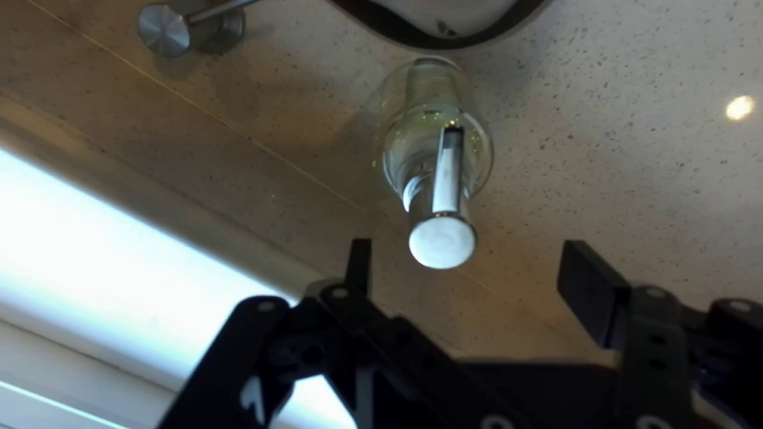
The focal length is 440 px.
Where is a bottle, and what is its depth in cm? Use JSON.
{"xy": [430, 137], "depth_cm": 22.4}
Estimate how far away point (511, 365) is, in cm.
9.5
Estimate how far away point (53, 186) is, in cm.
19.9
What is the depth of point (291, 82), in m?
0.341
